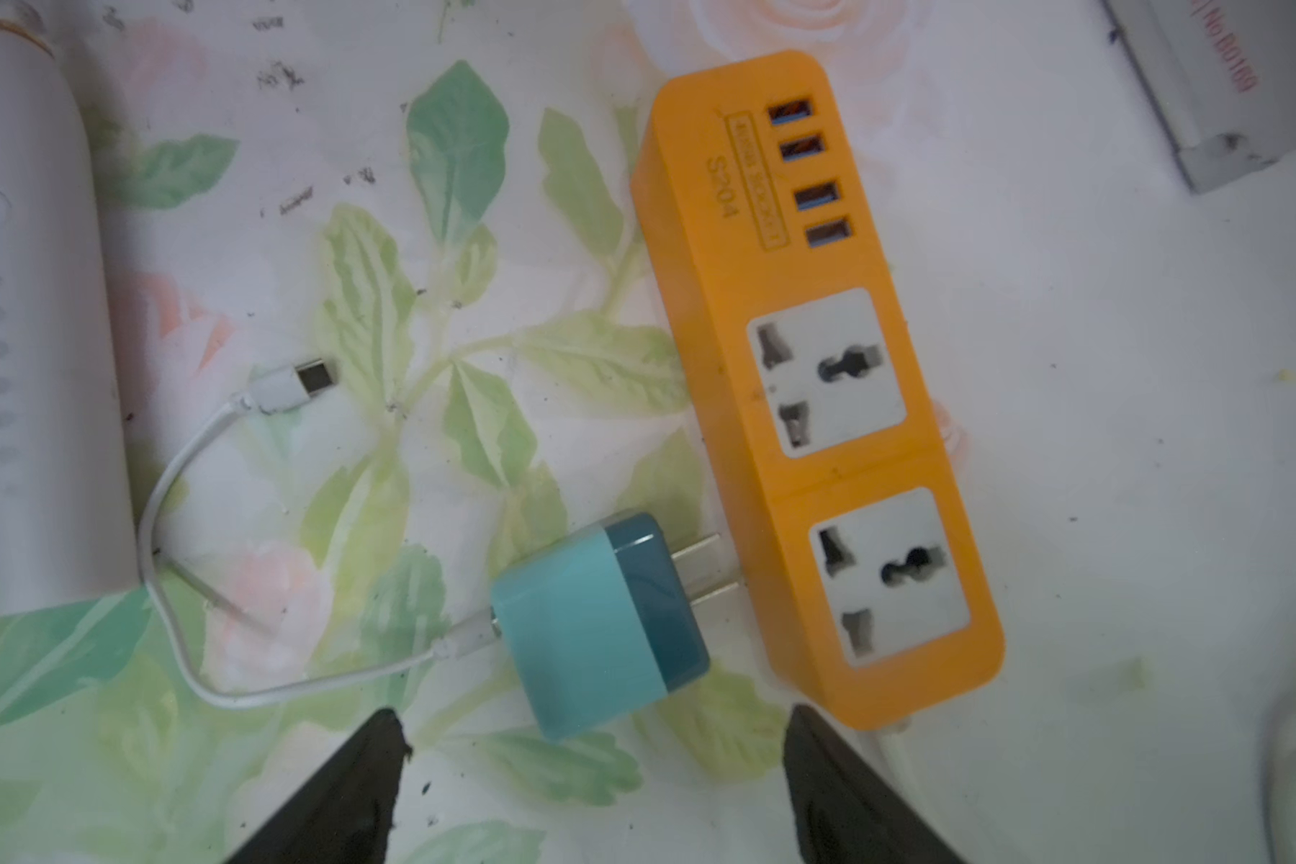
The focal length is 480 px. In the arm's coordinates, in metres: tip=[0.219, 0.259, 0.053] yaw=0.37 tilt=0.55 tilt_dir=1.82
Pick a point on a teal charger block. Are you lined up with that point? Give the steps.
Teal charger block: pixel (592, 607)
Going straight down, the gripper lands at: (589, 687)
Gap right in the image ≈ 0.001 m
Gap up in the image ≈ 0.018 m
Image right, in the arm's axes = (cos(yaw), sin(yaw)) = (cos(0.37), sin(0.37)) = (0.932, 0.362)
Image up, in the arm's axes = (-sin(yaw), cos(yaw)) = (-0.362, 0.932)
Move = gap right × image right + gap up × image up = 0.001 × (0.932, 0.362) + 0.018 × (-0.362, 0.932) = (-0.006, 0.017) m
Goal = tip + move = (0.219, 0.259) + (-0.006, 0.017) = (0.213, 0.276) m
Length of the move = √((-0.006)² + 0.017²) = 0.018 m
Lined up (within 0.02 m)? 0.018 < 0.02, so yes
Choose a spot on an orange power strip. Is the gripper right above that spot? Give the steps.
Orange power strip: pixel (875, 613)
Going straight down, the gripper lands at: (589, 687)
Gap right in the image ≈ 0.067 m
Gap up in the image ≈ 0.017 m
Image right, in the arm's axes = (cos(yaw), sin(yaw)) = (cos(0.37), sin(0.37)) = (0.932, 0.362)
Image up, in the arm's axes = (-sin(yaw), cos(yaw)) = (-0.362, 0.932)
Move = gap right × image right + gap up × image up = 0.067 × (0.932, 0.362) + 0.017 × (-0.362, 0.932) = (0.056, 0.040) m
Goal = tip + move = (0.219, 0.259) + (0.056, 0.040) = (0.275, 0.299) m
Length of the move = √(0.056² + 0.040²) = 0.069 m
Lined up (within 0.02 m)? 0.069 ≥ 0.02, so no
